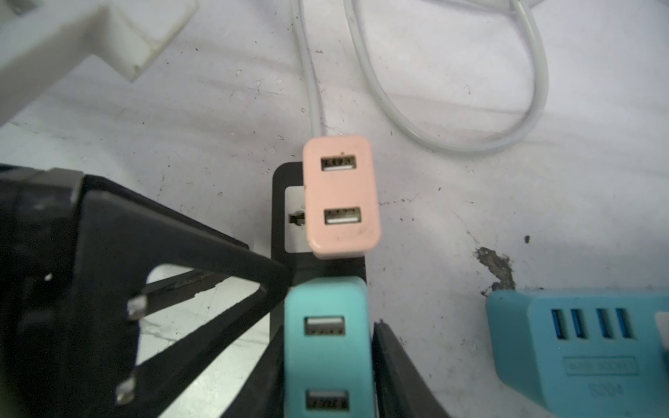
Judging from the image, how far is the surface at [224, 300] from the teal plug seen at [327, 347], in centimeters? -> About 10.2 cm, straight-line.
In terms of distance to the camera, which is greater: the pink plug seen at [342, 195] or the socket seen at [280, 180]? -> The socket, by depth.
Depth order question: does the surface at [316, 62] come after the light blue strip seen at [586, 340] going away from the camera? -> yes
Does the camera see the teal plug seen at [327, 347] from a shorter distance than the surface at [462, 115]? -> yes
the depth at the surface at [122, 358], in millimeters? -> 62 mm.
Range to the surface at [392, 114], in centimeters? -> Maybe 17.1 cm.
